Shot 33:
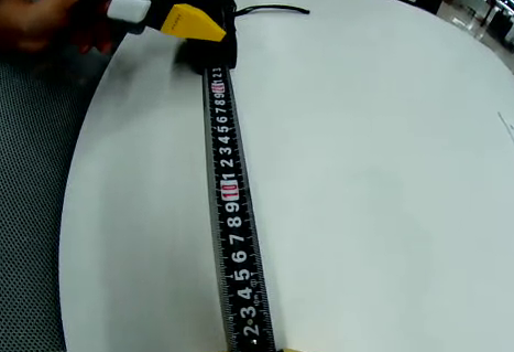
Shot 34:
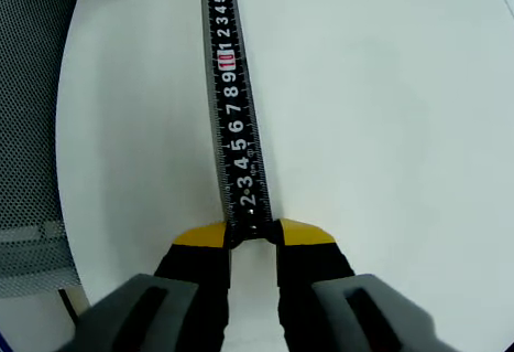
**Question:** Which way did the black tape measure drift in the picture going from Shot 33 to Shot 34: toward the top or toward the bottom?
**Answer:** Toward the top

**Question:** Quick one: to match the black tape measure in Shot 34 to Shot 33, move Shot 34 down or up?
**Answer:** Down

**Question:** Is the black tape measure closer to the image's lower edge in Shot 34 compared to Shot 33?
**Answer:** No

